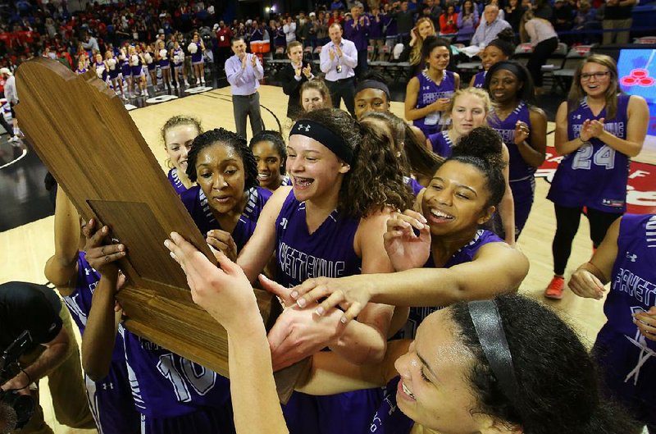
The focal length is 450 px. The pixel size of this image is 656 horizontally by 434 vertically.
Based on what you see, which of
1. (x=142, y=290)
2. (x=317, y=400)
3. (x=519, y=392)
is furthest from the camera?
(x=317, y=400)

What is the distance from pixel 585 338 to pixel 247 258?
1.11 metres

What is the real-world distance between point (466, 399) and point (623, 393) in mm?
1055

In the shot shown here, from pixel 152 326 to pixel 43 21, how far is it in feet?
76.2

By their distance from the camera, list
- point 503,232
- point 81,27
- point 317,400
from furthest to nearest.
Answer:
point 81,27, point 503,232, point 317,400

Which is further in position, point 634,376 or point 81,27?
point 81,27

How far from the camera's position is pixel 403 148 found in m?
2.30

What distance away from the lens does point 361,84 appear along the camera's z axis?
133 inches

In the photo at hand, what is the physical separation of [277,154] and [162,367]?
149 centimetres

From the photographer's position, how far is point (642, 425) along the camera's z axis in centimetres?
104

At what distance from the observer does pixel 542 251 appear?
391 cm

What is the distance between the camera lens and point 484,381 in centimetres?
85

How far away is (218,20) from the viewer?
22781 millimetres

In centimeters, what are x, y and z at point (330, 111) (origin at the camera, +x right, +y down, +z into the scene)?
(1, -38, 163)

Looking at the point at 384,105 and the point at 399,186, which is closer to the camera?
the point at 399,186

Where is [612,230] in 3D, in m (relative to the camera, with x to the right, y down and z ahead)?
(1.05, 0.05, 1.66)

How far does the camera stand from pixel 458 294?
4.22ft

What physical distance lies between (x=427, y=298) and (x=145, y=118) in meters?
10.6

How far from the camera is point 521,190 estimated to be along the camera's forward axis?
124 inches

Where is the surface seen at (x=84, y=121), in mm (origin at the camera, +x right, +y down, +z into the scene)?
(-352, -139, 649)

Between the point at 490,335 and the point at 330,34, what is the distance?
644 cm

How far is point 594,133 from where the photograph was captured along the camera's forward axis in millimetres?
2836
